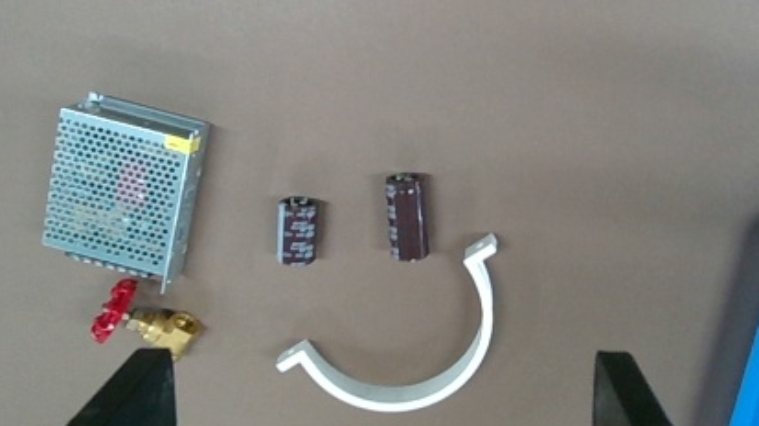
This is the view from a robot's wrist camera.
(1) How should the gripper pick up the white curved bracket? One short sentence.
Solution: Close the jaws across the thin curved band near the middle of the arc and lift it straight up.
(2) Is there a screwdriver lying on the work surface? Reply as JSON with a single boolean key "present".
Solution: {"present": false}
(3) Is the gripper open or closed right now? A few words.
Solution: open, nothing held
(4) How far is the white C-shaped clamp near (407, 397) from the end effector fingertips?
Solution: Roughly 16.9 in.
